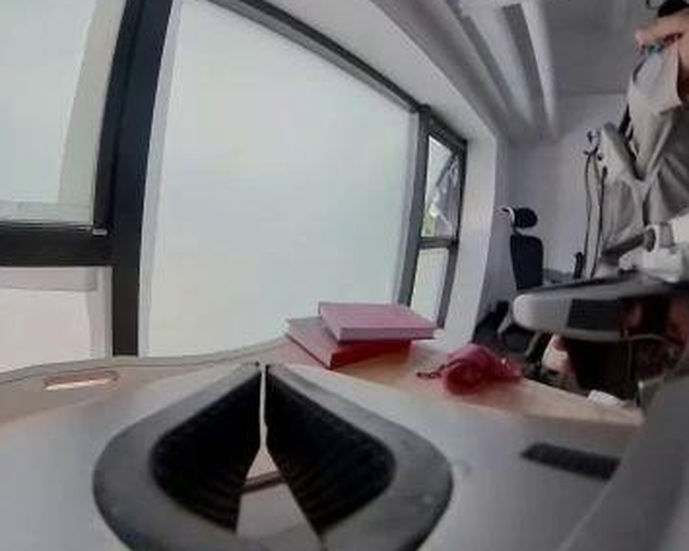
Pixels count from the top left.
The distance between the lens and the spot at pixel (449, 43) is 1.319 meters.
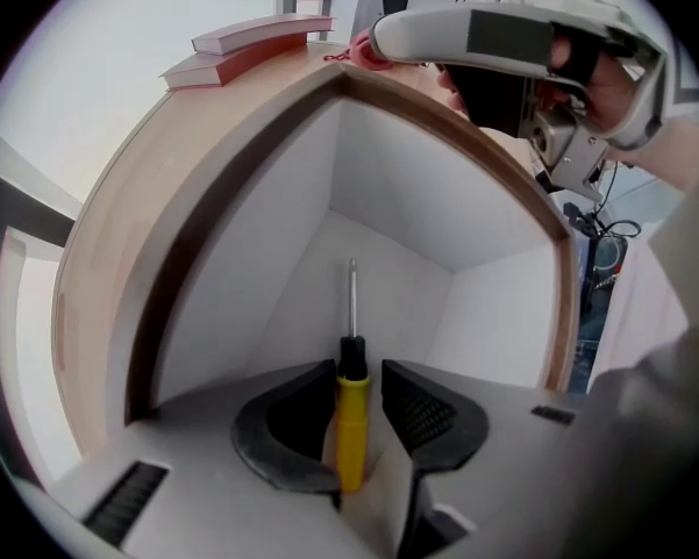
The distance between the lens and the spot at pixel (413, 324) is 0.120 meters.
